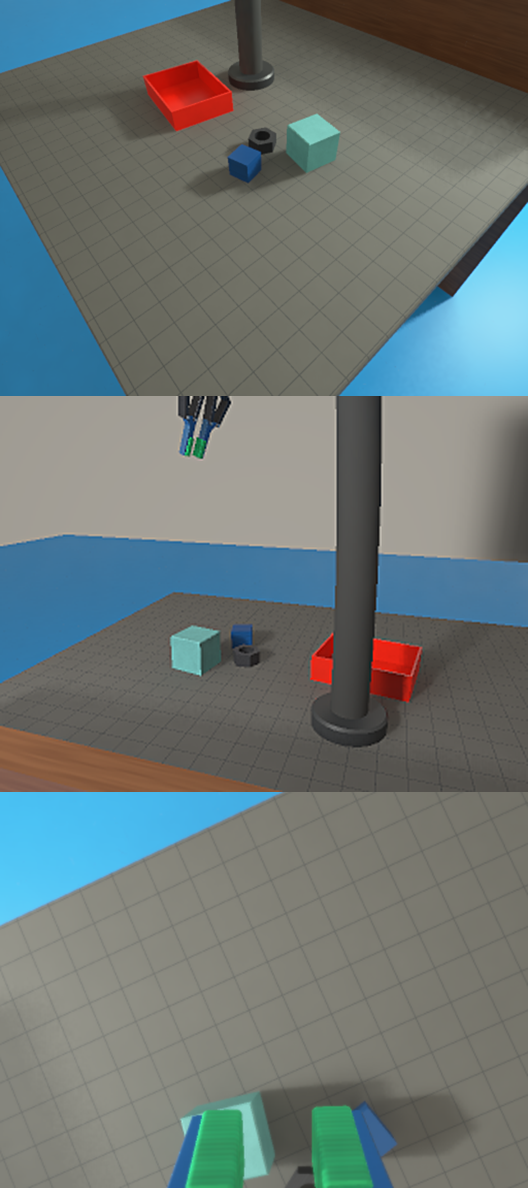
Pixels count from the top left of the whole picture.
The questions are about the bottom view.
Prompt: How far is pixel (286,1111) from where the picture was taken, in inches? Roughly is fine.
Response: Depth: 17in.

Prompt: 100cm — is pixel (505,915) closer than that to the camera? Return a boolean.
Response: true

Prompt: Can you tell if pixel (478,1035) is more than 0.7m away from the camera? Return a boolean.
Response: false

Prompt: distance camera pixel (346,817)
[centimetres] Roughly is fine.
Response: Somewhere near 44cm.

